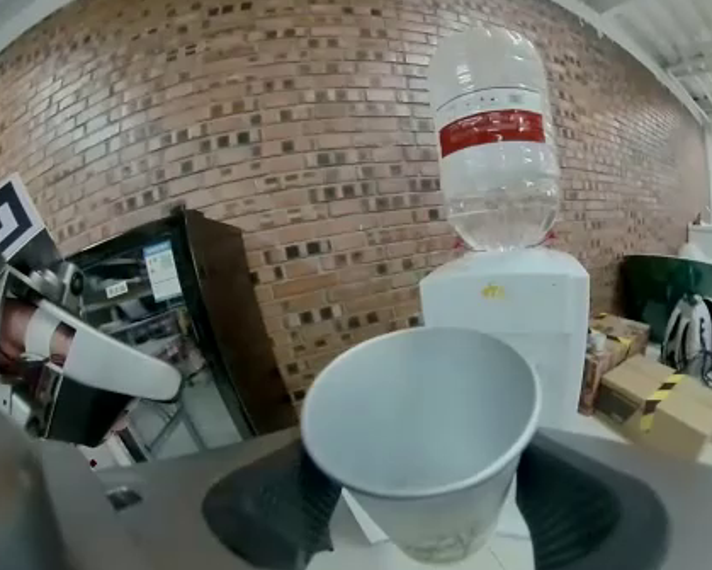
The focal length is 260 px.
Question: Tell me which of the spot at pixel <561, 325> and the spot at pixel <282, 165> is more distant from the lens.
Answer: spot at pixel <282, 165>

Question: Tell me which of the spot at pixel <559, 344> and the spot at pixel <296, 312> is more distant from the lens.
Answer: spot at pixel <296, 312>

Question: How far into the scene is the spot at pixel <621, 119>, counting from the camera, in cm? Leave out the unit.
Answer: 101.2

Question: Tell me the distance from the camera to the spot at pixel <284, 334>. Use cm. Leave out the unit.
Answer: 94.1

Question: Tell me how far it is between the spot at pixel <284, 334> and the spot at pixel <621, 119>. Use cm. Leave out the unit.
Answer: 246.7

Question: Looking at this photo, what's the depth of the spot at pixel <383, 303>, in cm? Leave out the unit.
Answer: 98.0

